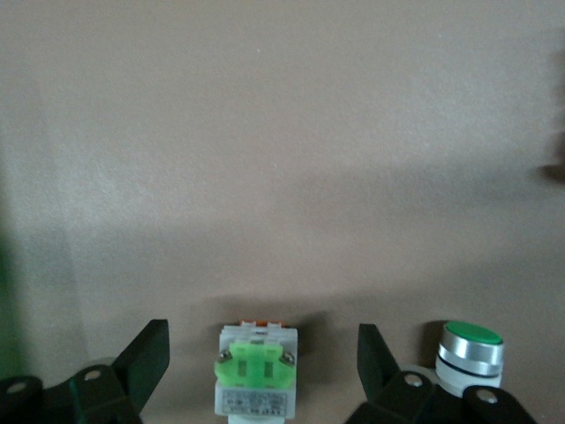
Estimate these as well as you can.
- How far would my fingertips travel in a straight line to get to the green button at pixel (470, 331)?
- 96 millimetres
